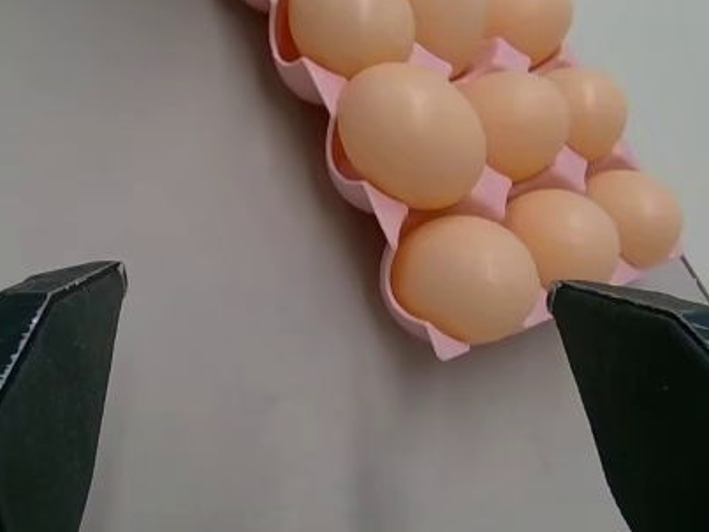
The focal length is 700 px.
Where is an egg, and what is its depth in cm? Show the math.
Pixel: (410, 131)
Endpoints: (346, 85), (476, 182)
Apparent span = sqrt((476 - 346)^2 + (182 - 85)^2) = 162 px
Physical span: about 4.8 cm
Depth = focal length * physical span / apparent span = 700 * 4.8 / 162 = 20.7 cm
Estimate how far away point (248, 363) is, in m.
0.19
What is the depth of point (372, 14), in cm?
21.2
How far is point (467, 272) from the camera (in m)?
0.19
